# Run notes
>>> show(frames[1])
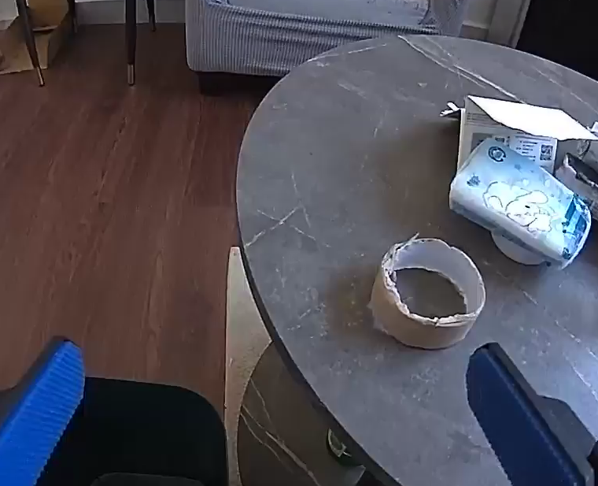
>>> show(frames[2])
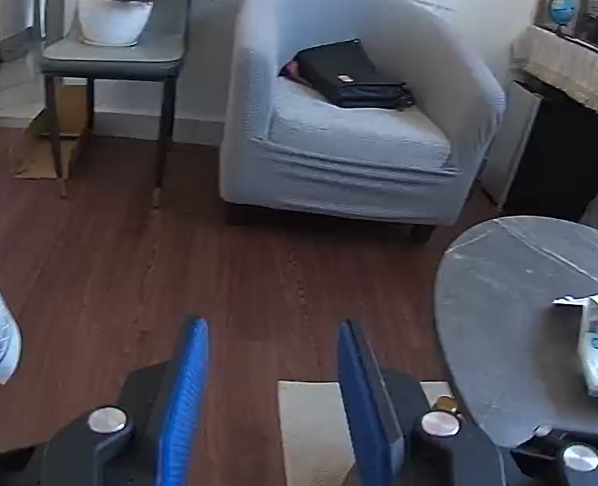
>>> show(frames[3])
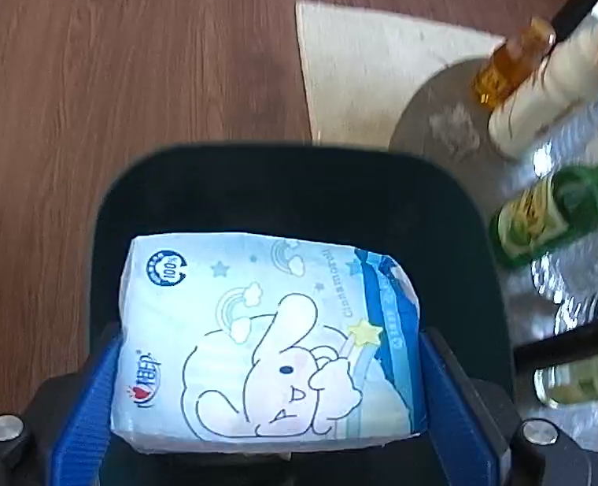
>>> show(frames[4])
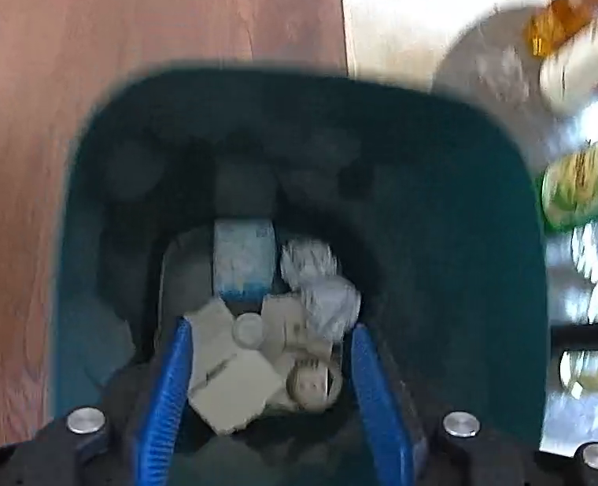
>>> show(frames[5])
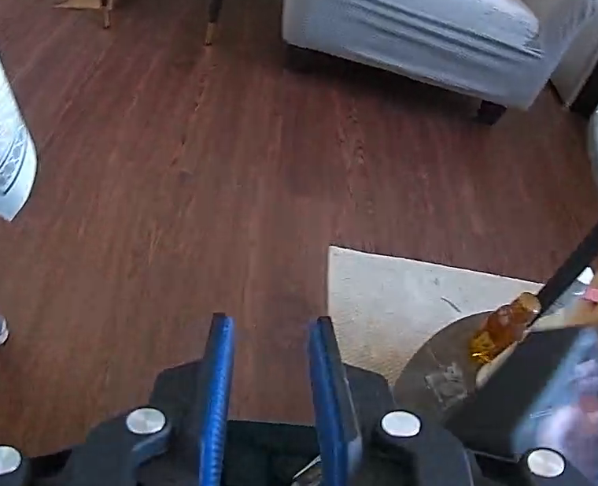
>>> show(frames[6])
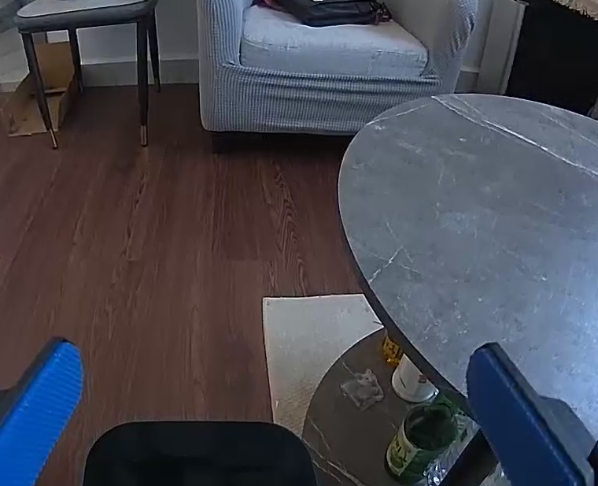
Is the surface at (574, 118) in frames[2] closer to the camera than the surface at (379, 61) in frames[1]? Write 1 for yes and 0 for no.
0
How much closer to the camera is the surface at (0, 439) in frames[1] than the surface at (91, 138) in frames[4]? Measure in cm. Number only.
11.9
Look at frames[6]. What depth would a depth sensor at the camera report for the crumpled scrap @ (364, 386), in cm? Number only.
66.4
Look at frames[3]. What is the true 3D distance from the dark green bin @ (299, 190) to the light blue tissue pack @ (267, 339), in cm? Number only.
19.9
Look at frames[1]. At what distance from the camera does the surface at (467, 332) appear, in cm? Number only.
20.6
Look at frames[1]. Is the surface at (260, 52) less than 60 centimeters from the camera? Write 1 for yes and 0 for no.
0
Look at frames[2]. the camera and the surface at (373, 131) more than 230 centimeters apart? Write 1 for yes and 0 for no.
0
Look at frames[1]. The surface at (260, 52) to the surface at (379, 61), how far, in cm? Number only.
79.9
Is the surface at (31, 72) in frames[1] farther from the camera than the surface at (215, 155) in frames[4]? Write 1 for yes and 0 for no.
1
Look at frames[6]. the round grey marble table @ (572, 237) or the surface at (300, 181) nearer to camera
round grey marble table @ (572, 237)
